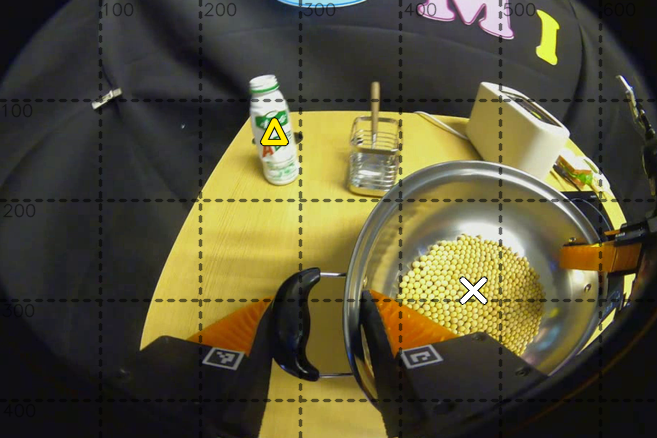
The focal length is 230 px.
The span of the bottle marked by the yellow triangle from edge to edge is 0.060 m.
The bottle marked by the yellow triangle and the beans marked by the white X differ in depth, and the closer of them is the beans.
